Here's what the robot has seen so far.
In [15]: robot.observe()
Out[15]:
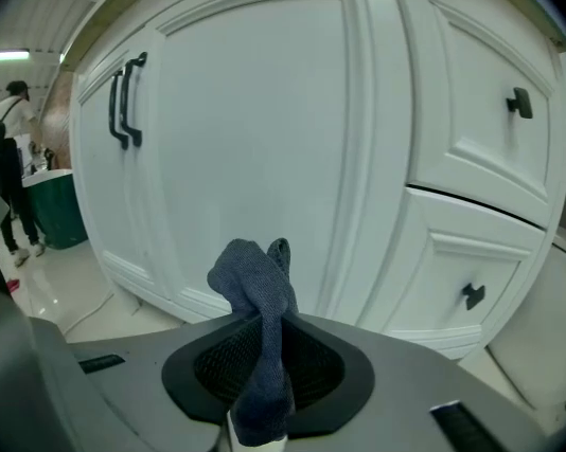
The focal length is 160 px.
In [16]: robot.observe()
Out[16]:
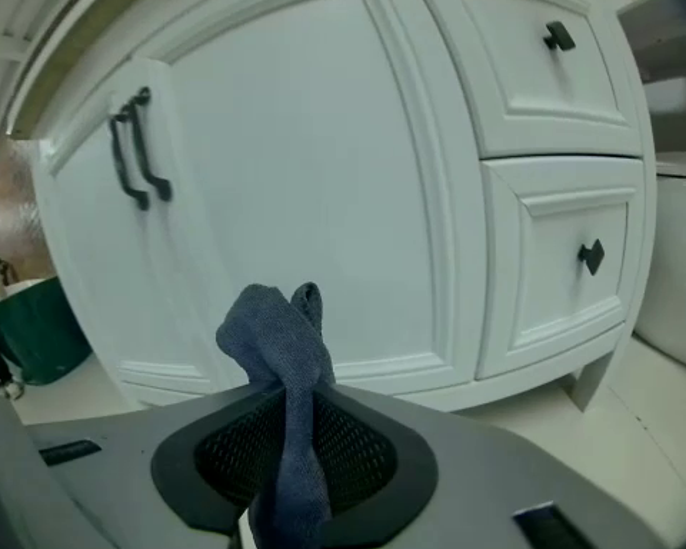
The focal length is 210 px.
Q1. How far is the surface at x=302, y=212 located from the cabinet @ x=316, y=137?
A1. 6.0 centimetres.

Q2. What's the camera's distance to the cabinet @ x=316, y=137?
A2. 15.0 centimetres.

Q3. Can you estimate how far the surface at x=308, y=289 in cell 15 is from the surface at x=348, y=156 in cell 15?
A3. 13.5 centimetres.

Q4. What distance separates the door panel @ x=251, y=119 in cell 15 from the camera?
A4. 11.7 centimetres.

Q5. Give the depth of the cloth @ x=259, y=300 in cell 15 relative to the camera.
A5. 9.8 centimetres.

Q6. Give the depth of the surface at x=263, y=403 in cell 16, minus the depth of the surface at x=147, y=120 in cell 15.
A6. -4.9 centimetres.

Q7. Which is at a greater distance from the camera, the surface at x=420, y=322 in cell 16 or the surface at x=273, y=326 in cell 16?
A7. The surface at x=420, y=322 in cell 16.

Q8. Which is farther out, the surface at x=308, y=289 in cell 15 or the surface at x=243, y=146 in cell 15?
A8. The surface at x=308, y=289 in cell 15.

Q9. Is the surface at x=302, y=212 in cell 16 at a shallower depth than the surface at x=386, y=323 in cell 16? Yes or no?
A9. Yes.

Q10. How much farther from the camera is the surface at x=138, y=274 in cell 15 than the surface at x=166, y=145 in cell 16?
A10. 9.9 centimetres.

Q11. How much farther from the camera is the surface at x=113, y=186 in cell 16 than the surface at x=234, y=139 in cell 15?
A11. 2.8 centimetres.

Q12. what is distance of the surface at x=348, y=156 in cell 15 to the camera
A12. 11.3 centimetres.

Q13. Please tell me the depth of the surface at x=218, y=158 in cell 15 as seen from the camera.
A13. 13.4 centimetres.

